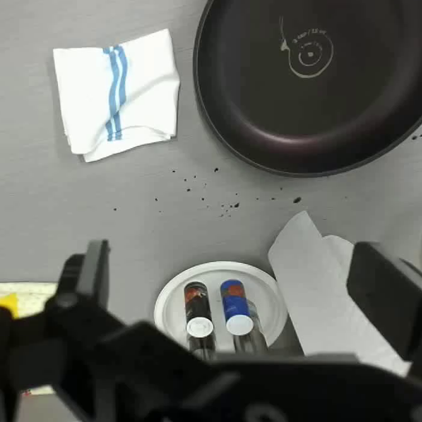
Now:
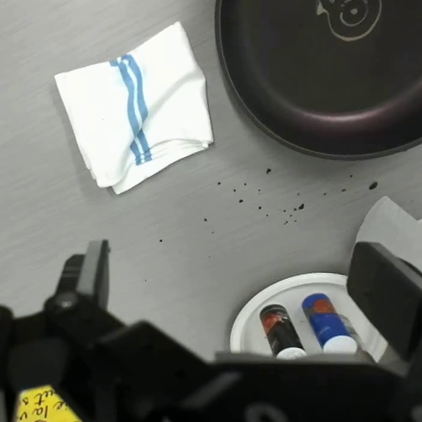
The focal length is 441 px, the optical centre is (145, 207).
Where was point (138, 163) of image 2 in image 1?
[109, 139]
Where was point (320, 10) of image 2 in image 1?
[283, 46]
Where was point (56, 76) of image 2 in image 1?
[55, 50]
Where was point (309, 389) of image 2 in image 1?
on the gripper
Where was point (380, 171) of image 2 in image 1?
[305, 189]
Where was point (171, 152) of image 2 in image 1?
[139, 136]
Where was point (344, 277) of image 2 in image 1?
[261, 270]
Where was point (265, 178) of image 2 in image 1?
[212, 175]
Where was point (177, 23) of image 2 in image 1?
[166, 30]
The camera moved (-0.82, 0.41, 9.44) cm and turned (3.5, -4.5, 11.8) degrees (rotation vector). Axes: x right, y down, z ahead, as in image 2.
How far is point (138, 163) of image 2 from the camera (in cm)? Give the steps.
Match in image 1: (109, 139)
Lens distortion: small
Corrected for the turn = (109, 139) rotated by (-3.5, 4.5, -11.8) degrees = (133, 172)
Disparity in y = 172 - 163 = 9 px, too small to triangulate
Depth by eye: about 55.8 cm
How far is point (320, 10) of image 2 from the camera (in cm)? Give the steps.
Match in image 1: (283, 46)
Lens distortion: small
Corrected for the turn = (283, 46) rotated by (-3.5, 4.5, -11.8) degrees = (285, 44)
Disparity in x = 285 - 320 = -35 px
Pixels from centre = 285 - 145 = 140 px
Depth = (focal length * move right - pixels from centre * move ahead) / disparity = (441 * (-0.82) - 140 * 9.44) / (-35) = (-361.62 - 1321.6) / (-35) = -1683.22 / (-35) = 48.1 cm
